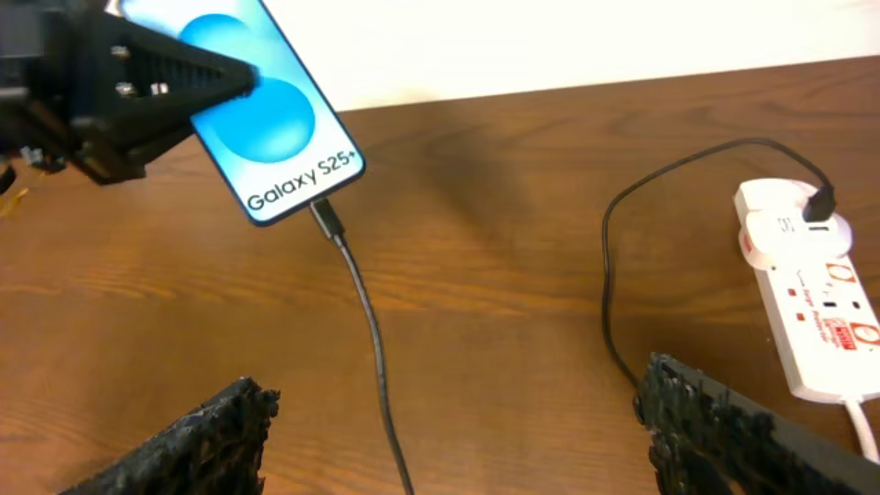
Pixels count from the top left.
<question>In this image, should the gripper shift left or right to narrow the gap between itself and the narrow white power strip?</question>
<answer>right</answer>
<question>The gripper stays where it is. In which sideways direction in the picture should the blue-screened phone be moved to line up with it?</question>
<answer>right</answer>
<question>Looking at this image, if the gripper moves 20 inches forward, will the fingertips travel beyond the narrow white power strip? Reply YES or NO.</question>
<answer>YES</answer>
<question>Picture-wise, does getting the blue-screened phone to the narrow white power strip require moving it down or up?</question>
<answer>down</answer>
